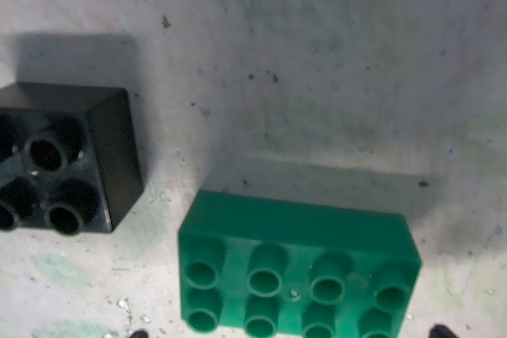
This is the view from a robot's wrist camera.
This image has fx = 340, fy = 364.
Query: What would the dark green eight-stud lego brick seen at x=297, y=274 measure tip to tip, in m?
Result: It measures roughly 0.062 m.
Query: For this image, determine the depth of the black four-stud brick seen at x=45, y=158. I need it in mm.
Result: About 80 mm.
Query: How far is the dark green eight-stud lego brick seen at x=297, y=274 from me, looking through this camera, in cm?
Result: Close to 9.2 cm.
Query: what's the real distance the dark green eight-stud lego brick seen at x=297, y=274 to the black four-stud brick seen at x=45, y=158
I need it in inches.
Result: I get 2.7 in.
